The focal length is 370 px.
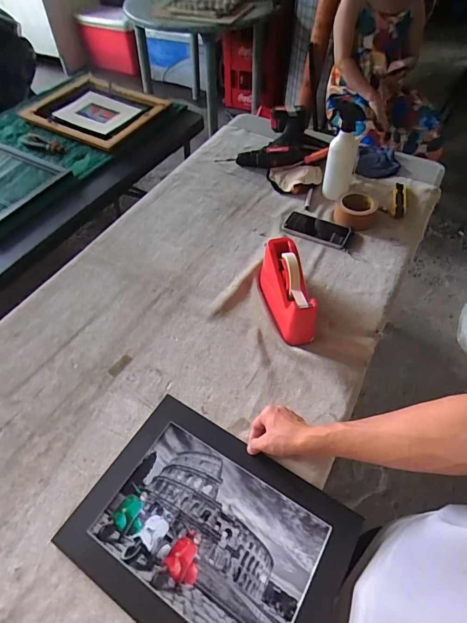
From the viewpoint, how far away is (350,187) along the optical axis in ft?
3.481

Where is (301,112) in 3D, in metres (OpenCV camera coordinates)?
(0.214, -0.625, 1.149)

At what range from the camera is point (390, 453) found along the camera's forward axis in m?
0.437

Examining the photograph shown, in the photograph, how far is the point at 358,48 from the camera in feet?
5.537

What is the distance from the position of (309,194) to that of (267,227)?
0.169 metres

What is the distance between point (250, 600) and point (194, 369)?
14.25 inches

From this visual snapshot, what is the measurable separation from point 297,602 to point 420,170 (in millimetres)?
1093

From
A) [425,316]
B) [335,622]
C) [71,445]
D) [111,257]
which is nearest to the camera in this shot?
[335,622]

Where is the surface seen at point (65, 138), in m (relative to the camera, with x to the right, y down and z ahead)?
(-0.559, -0.574, 1.216)

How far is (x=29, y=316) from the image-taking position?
0.780 m

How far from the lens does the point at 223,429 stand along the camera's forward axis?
626 mm

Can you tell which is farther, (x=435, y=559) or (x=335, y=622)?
(x=335, y=622)

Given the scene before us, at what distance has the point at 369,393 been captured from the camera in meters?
1.593

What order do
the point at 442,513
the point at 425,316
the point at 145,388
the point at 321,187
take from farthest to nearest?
the point at 425,316
the point at 321,187
the point at 145,388
the point at 442,513

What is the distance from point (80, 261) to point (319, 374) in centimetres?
60.8

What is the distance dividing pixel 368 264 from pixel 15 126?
1.249 meters

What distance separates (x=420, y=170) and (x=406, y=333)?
2.698ft

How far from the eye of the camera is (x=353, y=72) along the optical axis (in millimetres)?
1780

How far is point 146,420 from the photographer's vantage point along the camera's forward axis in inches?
25.33

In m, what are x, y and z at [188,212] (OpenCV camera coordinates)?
(-0.124, -0.275, 1.018)

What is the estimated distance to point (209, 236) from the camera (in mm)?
928

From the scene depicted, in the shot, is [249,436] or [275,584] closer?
[275,584]
